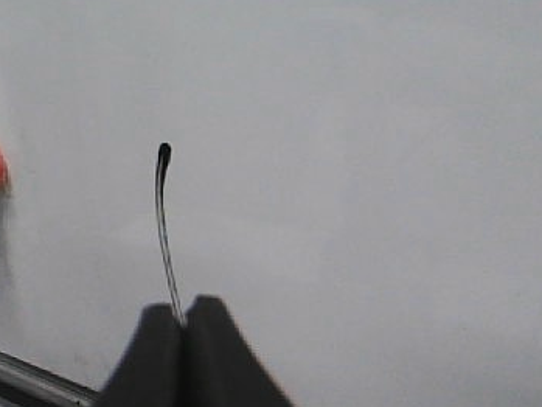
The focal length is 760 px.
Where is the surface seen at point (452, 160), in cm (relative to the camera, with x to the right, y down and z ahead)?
(6.4, -1.5, 27.9)

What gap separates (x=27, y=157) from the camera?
0.40m

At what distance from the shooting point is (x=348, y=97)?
0.29m

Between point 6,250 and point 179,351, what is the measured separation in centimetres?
36.8

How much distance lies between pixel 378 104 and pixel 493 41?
47mm

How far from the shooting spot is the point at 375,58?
0.28 meters

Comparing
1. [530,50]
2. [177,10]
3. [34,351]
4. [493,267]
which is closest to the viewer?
[530,50]

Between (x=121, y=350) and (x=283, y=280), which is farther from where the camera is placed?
(x=121, y=350)

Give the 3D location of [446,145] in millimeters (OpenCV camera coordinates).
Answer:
(62, -21, 277)

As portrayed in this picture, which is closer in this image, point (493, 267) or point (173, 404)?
point (173, 404)

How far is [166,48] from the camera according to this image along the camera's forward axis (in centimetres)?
32.2

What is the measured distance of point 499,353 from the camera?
0.30 m

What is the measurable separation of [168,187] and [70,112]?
0.212 ft

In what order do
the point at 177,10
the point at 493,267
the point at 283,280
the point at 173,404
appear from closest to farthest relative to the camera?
1. the point at 173,404
2. the point at 493,267
3. the point at 177,10
4. the point at 283,280

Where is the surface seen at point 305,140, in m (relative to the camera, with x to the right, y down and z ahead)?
(0.014, -0.025, 0.305)

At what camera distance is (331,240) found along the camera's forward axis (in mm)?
316

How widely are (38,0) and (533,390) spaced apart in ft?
0.88

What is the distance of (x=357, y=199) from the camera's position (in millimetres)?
303

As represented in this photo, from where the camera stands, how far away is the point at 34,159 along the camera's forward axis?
39.3cm

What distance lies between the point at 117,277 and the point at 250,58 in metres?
0.15

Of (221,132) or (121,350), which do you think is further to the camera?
(121,350)

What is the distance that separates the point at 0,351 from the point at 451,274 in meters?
0.31

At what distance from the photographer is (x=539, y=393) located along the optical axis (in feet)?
0.97
